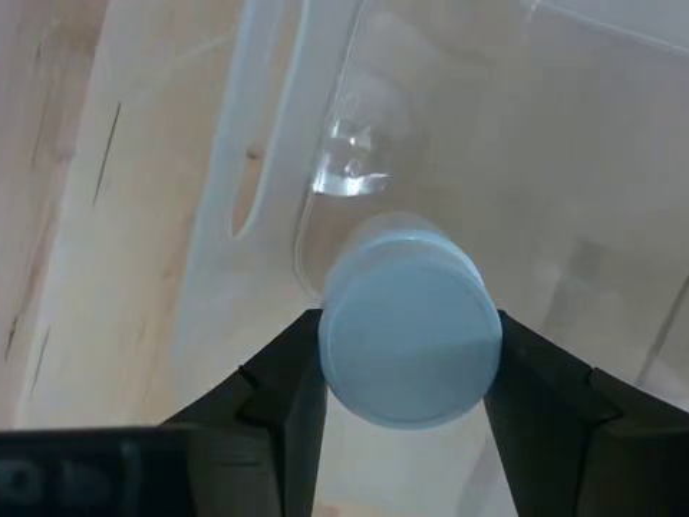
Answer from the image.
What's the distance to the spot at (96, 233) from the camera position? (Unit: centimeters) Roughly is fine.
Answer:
17 cm
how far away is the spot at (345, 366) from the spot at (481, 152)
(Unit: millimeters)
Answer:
102 mm
